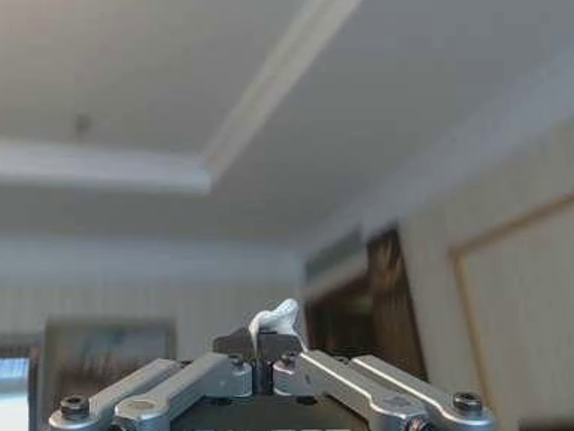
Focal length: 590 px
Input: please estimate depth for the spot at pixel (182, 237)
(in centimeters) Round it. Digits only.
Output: 378
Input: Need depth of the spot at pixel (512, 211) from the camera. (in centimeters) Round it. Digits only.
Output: 260
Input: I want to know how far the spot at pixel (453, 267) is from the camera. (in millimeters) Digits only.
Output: 2893
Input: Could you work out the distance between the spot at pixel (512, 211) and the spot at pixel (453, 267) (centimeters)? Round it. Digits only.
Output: 43
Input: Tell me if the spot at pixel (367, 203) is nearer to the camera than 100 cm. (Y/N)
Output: N
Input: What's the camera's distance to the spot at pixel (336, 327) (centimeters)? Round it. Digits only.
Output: 407
